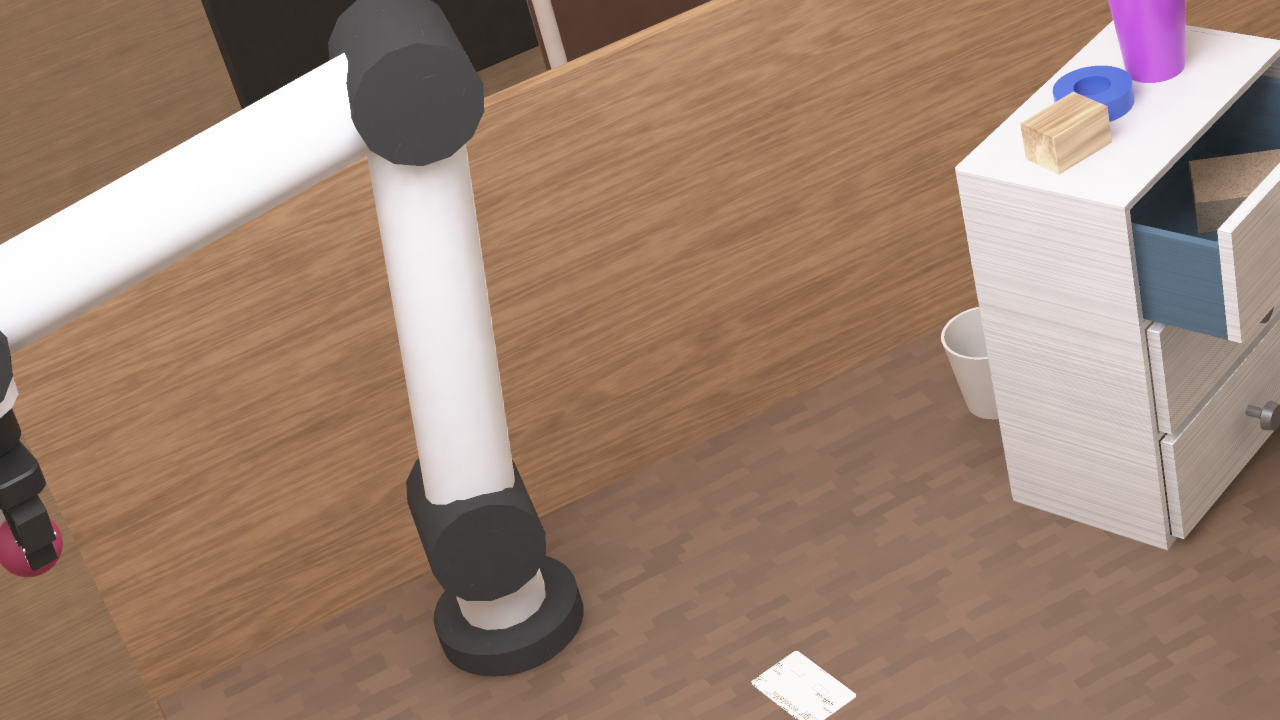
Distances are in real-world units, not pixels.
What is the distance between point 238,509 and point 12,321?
68.4cm

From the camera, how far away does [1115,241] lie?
1.874m

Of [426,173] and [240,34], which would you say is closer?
[426,173]

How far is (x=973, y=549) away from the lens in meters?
2.114

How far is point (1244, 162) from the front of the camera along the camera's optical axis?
201.0 cm

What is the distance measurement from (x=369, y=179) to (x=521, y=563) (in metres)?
0.495

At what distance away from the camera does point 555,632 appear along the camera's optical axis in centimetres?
211.1

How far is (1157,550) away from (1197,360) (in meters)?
0.186

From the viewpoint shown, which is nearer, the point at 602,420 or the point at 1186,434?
the point at 1186,434

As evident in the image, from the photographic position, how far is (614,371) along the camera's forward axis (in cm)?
259.1

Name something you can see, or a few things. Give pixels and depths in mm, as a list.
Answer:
- card (803, 688): 2017 mm

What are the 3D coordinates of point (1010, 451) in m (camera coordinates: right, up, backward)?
(0.341, -0.084, -2.116)

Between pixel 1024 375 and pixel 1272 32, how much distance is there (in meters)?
0.937

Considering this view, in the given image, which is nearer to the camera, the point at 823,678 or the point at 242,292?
the point at 823,678

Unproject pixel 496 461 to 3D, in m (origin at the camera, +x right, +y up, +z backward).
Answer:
(-0.126, -0.089, -2.028)

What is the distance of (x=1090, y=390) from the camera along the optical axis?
1.998 m

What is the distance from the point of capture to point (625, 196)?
2490 millimetres

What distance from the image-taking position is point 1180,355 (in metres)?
1.957
